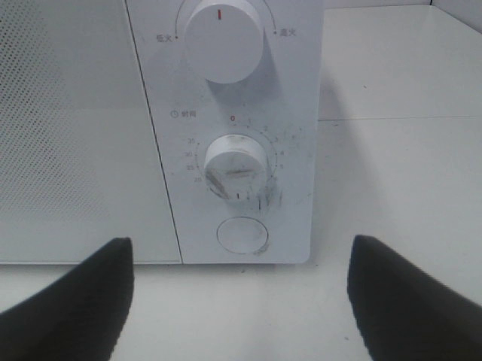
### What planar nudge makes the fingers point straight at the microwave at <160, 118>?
You'd go 43 mm left and 22 mm up.

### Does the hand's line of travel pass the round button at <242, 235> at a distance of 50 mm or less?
No.

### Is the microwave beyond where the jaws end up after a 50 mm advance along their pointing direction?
Yes.

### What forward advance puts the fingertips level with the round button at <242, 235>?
123 mm.

